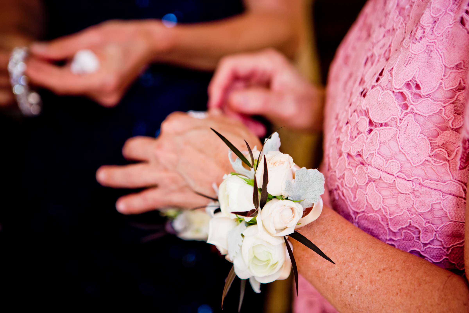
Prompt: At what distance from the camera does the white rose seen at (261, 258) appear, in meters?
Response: 0.27 m

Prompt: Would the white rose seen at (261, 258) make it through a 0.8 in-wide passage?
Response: no

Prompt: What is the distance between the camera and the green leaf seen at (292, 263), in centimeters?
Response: 27 cm

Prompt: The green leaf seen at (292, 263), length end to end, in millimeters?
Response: 48 mm

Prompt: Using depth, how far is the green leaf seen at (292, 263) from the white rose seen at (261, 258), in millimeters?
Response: 25 mm

